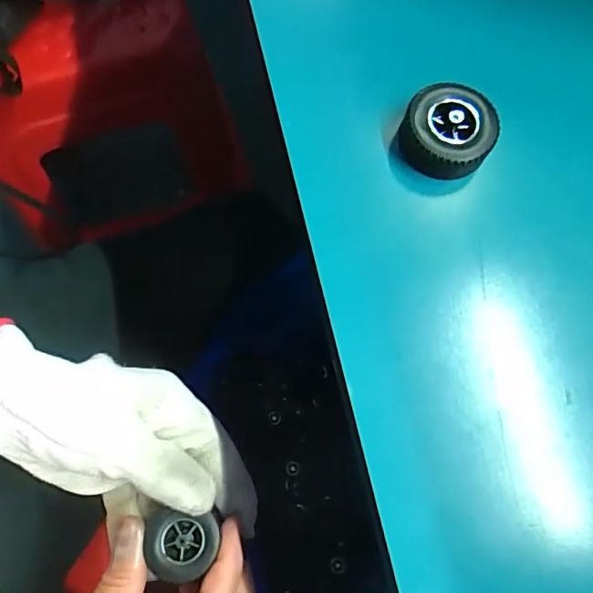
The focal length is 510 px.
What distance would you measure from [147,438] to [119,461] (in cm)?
1.6

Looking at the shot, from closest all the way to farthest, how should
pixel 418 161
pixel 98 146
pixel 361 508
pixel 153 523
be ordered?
pixel 418 161 → pixel 153 523 → pixel 98 146 → pixel 361 508

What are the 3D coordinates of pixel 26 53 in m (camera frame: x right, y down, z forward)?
(-0.274, -0.247, 0.518)

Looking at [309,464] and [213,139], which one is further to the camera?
[309,464]

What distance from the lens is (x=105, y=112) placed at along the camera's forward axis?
22.82 inches

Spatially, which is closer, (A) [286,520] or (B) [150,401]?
(B) [150,401]

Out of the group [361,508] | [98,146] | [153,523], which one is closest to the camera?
[153,523]

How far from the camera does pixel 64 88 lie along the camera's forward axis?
0.536 meters

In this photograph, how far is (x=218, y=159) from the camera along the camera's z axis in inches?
26.04

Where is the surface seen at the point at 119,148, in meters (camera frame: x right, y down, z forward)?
(-0.216, -0.181, 0.624)

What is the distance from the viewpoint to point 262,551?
2.630 ft

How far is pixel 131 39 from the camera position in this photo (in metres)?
0.554

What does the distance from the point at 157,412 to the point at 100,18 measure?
0.465 m

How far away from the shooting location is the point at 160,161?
64.9 cm

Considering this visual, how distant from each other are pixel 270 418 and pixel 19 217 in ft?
1.596

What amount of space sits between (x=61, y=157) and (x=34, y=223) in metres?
0.090

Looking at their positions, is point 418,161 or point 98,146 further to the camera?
point 98,146

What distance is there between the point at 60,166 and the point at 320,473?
596 mm

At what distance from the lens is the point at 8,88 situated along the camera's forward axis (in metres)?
0.489

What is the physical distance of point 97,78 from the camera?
547 millimetres

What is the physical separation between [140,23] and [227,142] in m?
0.161

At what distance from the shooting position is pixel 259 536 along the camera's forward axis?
0.808m

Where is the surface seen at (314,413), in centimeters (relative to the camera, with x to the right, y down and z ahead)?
(3.0, 19.9, 86.6)
